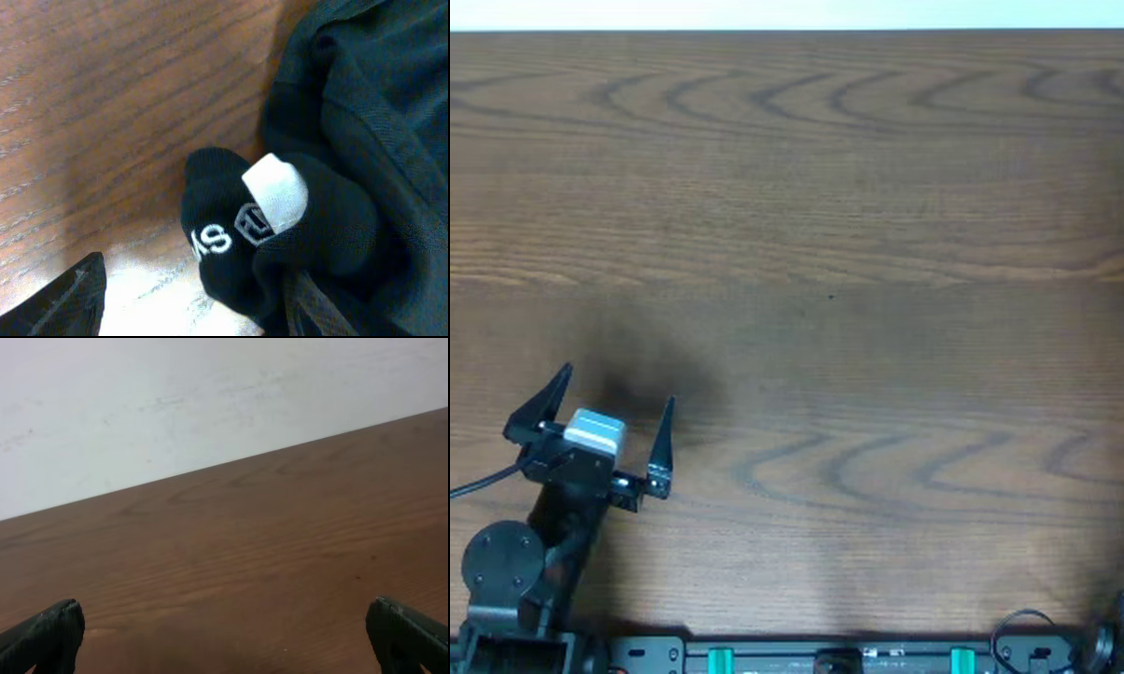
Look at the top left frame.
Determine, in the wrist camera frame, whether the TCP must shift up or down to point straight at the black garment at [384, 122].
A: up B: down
A: up
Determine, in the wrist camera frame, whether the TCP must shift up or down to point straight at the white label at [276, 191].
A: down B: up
B: up
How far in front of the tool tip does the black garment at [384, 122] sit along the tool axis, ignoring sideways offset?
1.7cm
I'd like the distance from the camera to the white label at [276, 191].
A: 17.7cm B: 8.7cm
B: 8.7cm
